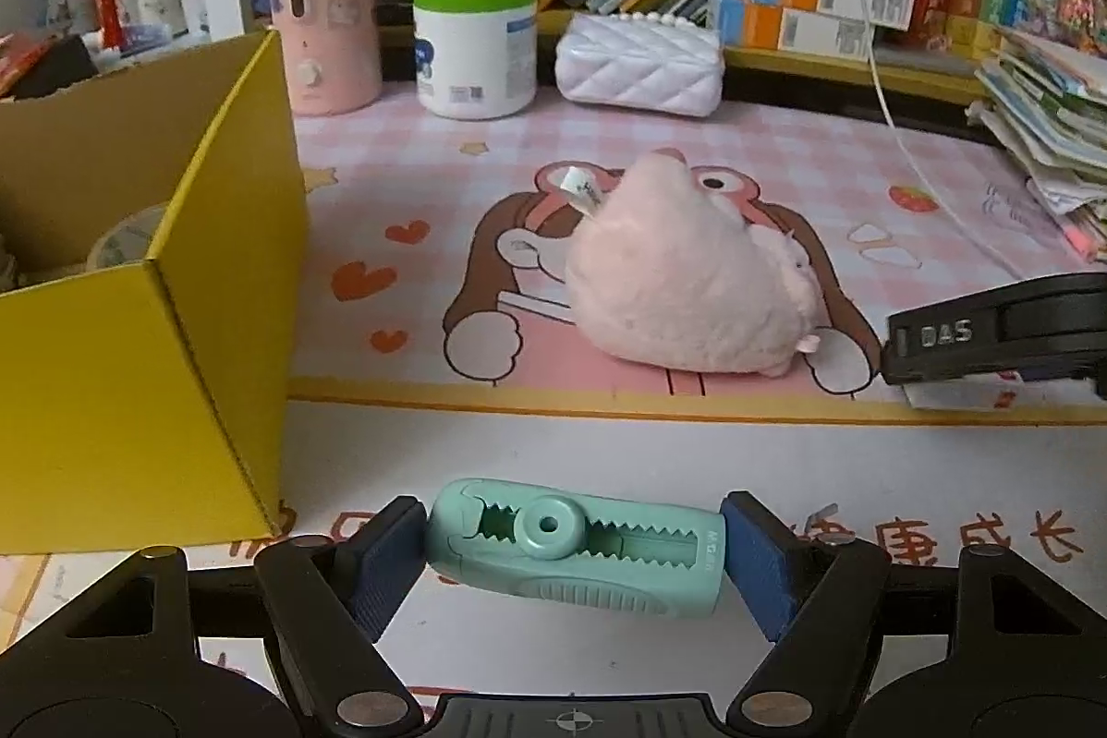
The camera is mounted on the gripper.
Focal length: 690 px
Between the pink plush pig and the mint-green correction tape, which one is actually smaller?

The mint-green correction tape

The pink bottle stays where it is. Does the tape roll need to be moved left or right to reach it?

Right

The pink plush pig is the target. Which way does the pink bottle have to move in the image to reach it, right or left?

Right

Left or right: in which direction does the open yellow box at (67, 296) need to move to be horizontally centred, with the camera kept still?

Right

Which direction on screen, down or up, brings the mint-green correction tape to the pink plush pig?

Up

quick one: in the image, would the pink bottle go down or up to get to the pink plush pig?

Down

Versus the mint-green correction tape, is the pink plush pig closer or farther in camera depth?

Farther

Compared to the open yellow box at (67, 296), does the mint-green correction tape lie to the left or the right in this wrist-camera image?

Right

